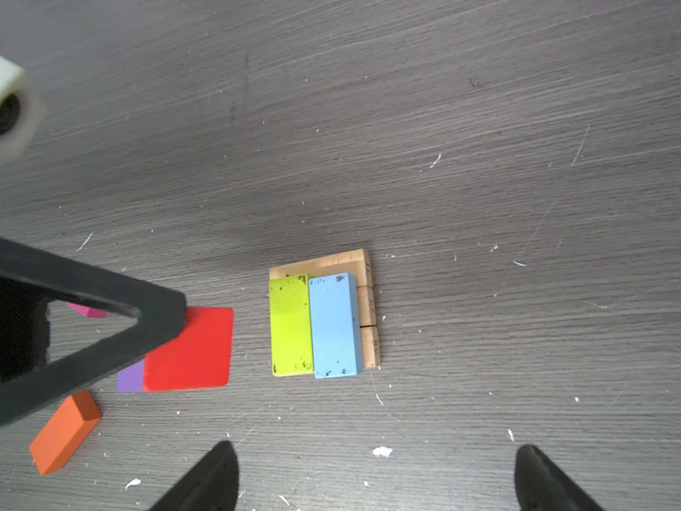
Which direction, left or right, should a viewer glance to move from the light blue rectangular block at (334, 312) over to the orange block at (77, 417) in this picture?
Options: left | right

left

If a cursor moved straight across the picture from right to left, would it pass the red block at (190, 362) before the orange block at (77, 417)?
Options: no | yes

yes

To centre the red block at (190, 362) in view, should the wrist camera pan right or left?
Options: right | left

left

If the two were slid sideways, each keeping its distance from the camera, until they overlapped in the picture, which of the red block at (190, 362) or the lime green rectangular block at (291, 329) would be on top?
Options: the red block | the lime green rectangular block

the red block

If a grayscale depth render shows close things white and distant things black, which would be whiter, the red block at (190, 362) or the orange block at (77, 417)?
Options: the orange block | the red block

the red block

